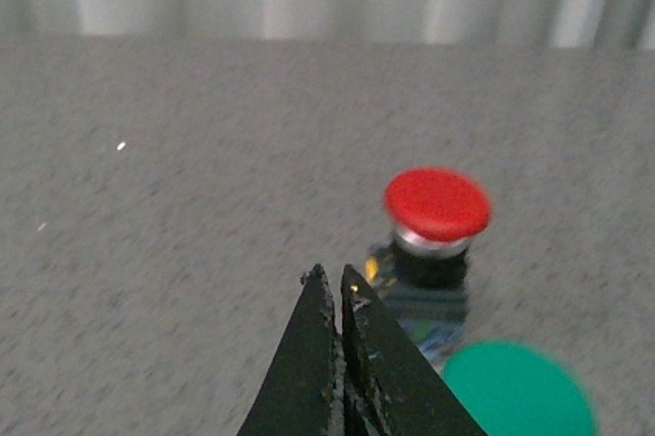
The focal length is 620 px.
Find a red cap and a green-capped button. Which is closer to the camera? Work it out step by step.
Red cap: at (436, 202), depth ≈ 22.4 cm
Green-capped button: at (521, 395), depth ≈ 15.1 cm
Depths: 15.1 < 22.4
Closer: green-capped button
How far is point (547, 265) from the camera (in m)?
0.310
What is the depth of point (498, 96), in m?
0.484
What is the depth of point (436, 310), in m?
0.238
